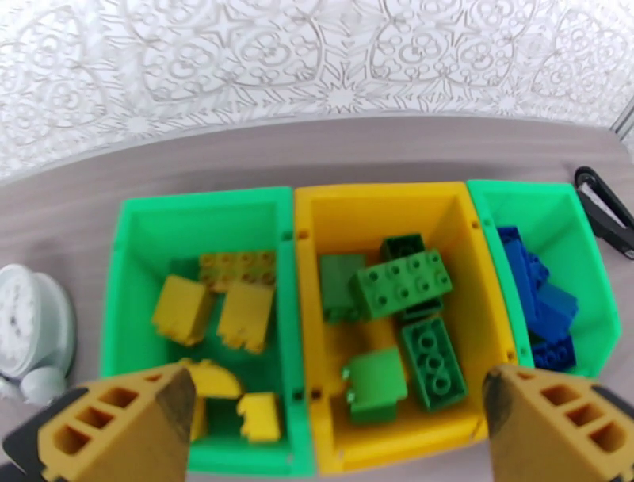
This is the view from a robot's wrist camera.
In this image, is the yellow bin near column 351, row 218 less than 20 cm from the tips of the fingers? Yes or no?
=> yes
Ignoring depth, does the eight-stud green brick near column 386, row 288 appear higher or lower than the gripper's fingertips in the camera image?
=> higher
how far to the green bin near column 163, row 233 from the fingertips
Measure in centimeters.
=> 17.9
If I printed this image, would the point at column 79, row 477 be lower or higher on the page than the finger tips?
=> lower
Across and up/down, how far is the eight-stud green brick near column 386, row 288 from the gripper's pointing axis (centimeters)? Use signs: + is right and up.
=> [+3.2, -4.4]
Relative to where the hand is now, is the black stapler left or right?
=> right
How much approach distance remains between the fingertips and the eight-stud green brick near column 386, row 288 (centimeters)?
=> 10.8
